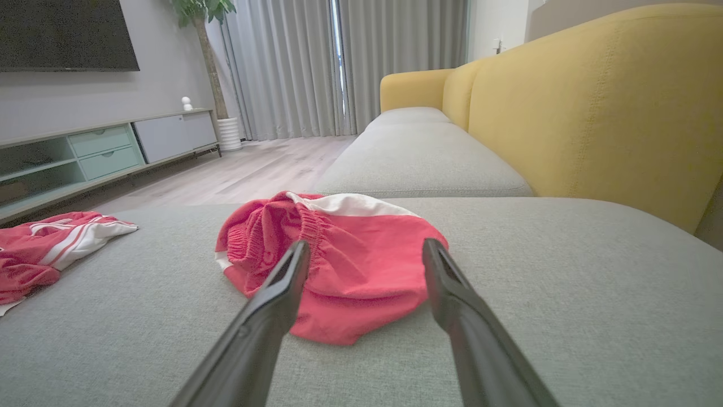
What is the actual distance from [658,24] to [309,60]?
3640mm

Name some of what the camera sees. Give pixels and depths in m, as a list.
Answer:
- shorts (351, 249): 0.251 m

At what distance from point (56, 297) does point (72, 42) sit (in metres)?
2.595

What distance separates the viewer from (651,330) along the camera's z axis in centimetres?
20.6

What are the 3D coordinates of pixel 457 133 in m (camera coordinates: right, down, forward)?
(0.397, -0.387, 1.155)

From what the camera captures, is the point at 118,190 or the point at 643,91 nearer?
the point at 643,91

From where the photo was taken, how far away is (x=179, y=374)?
0.686ft

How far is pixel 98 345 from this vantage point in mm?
237

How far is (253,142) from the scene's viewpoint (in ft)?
12.174

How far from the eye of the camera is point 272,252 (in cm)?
25.4

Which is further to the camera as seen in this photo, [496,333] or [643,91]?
[643,91]

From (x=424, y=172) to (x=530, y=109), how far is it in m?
0.339

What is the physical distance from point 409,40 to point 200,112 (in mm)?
2426

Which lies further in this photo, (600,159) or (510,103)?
(510,103)

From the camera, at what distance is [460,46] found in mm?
3149

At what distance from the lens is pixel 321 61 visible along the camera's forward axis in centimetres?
342.0

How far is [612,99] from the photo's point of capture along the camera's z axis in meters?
0.481

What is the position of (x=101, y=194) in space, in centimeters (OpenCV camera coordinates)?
(-196.9, -24.1, 204.1)
